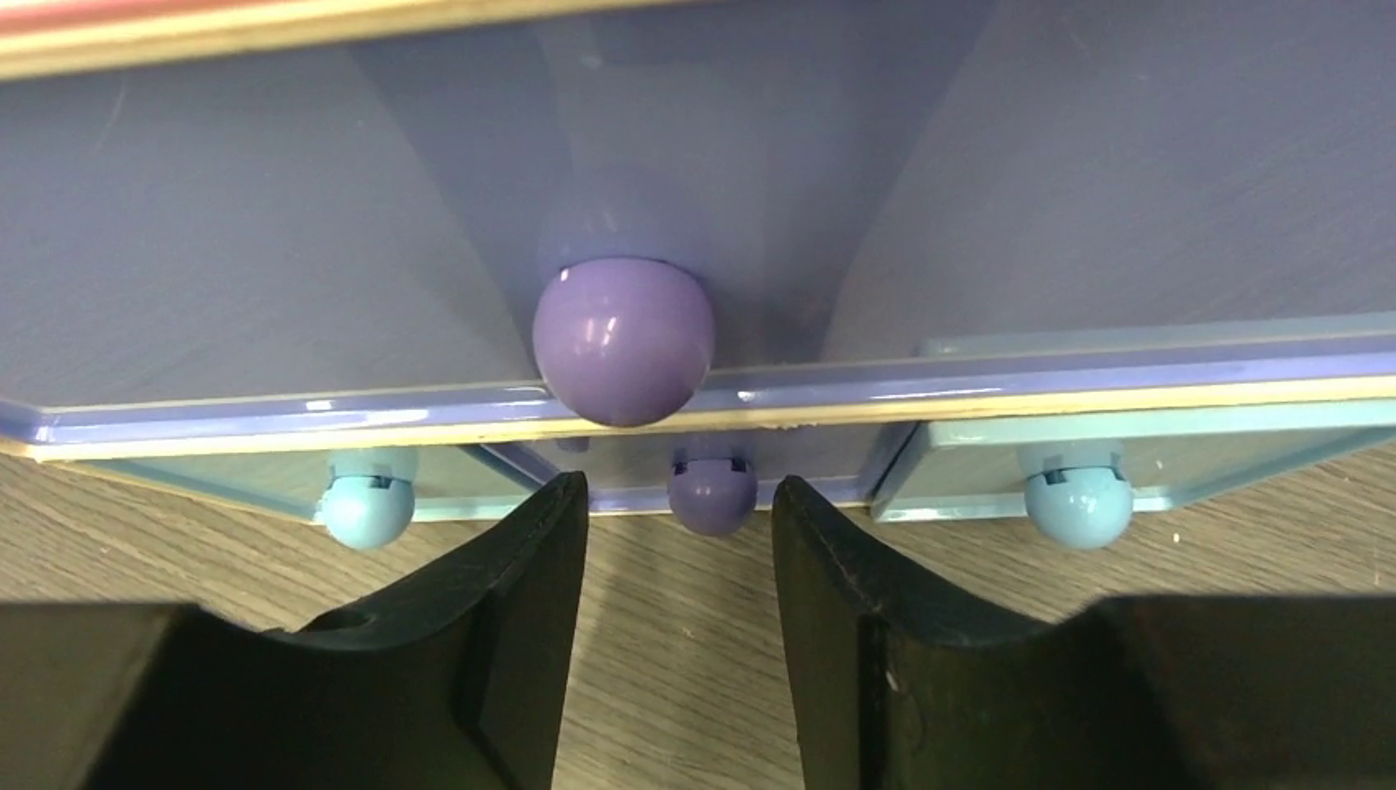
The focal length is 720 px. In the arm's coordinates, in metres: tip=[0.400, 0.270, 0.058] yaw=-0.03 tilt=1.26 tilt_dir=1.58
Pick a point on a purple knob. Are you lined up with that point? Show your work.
Purple knob: pixel (623, 320)
Going straight down, the gripper lands at: (674, 490)
Gap right in the picture: about 0.005 m (as if seen from straight overhead; perspective puts the point's pixel left of the landing spot)
Gap up in the picture: about -0.002 m
Picture right, in the arm's axes = (cos(yaw), sin(yaw)) = (cos(-0.03), sin(-0.03)) = (1.000, -0.030)
Picture up, in the arm's axes = (-sin(yaw), cos(yaw)) = (0.030, 1.000)
Move = gap right * picture right + gap up * picture up = 0.005 * (1.000, -0.030) + (-0.002) * (0.030, 1.000) = (0.005, -0.002) m
Goal = tip + move = (0.400, 0.270) + (0.005, -0.002) = (0.405, 0.268) m
Distance to move = sqrt(0.005^2 + (-0.002)^2) = 0.005 m
Lined up (within 0.02 m)? 0.005 < 0.02, so yes
